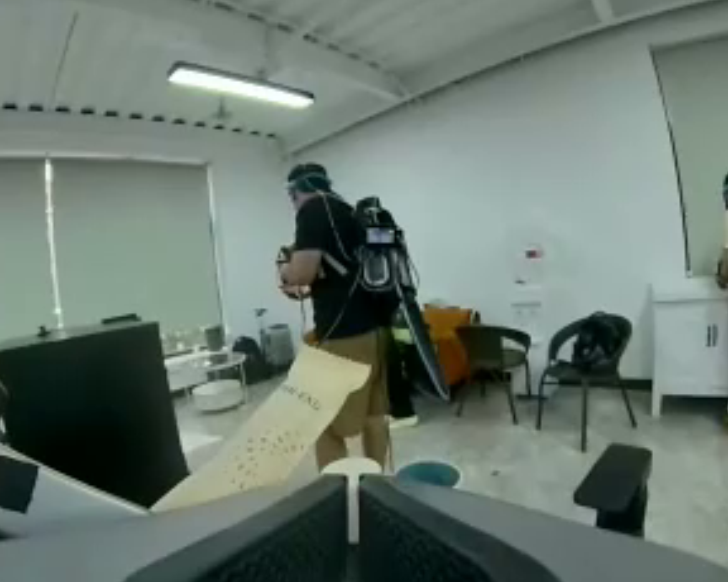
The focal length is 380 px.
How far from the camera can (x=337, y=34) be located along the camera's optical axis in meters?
2.431

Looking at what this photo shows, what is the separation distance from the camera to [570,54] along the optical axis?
2391mm

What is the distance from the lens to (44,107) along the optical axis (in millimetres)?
2620

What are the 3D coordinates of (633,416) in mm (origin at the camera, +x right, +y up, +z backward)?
(1590, -746, -1925)

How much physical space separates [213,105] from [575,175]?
3.264 metres

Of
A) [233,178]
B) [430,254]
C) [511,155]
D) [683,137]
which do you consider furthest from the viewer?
[233,178]

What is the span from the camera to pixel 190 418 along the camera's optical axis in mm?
2953

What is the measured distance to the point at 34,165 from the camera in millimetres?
2789

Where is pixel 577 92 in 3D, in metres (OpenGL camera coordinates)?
(1.585, 1.467, -2.409)

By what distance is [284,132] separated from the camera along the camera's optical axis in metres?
4.301

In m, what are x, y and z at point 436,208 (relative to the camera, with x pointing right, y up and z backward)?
(0.638, 0.728, -3.290)

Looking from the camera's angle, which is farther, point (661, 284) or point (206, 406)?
point (206, 406)

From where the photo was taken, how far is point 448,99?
10.129 ft

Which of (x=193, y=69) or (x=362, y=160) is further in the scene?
(x=362, y=160)

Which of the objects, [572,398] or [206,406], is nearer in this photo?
[572,398]

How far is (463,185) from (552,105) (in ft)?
3.144

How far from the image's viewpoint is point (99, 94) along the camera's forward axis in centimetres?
268.2

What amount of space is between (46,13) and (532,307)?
12.236 ft

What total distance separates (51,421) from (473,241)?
9.786 feet

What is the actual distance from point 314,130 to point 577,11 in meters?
2.795

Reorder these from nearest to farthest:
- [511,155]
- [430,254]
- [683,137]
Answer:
1. [683,137]
2. [511,155]
3. [430,254]

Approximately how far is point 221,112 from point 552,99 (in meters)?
2.639

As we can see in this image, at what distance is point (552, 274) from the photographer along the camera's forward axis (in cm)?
268.8
